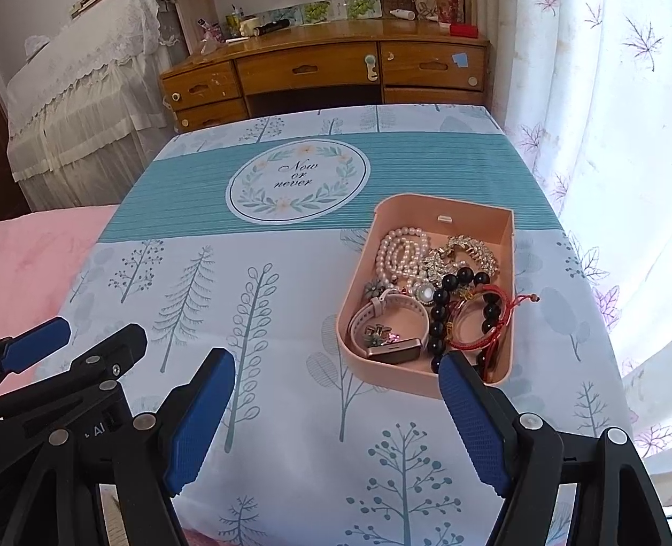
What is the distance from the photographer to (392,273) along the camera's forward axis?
303mm

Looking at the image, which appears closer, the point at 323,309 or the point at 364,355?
the point at 364,355

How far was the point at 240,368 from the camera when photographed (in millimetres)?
272

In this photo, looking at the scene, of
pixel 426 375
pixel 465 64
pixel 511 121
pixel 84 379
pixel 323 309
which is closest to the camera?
pixel 84 379

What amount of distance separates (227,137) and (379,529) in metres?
0.641

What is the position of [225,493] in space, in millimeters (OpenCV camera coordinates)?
(-83, 167, 197)

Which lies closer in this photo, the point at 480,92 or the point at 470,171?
the point at 470,171

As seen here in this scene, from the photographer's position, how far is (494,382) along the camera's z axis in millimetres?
206

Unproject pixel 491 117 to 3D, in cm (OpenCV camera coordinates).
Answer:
(28.8, -28.9, 51.1)

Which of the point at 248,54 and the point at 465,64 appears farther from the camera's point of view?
the point at 248,54

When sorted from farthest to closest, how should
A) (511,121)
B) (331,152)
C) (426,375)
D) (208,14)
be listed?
(208,14)
(511,121)
(331,152)
(426,375)

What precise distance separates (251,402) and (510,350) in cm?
20.4

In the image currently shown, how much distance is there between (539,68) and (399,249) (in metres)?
0.602

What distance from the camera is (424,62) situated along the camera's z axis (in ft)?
2.791

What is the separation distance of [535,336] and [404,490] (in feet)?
0.562

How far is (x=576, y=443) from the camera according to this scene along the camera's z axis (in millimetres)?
63

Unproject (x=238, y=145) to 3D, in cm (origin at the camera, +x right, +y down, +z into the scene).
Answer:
(-17.6, -23.0, 54.1)

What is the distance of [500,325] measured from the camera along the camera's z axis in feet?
0.692

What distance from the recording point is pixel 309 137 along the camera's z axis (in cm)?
51.8

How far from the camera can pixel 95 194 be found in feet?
4.462

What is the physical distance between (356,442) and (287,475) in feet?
0.189

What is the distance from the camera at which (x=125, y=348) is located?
13.0 centimetres

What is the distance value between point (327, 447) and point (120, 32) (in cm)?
160.9
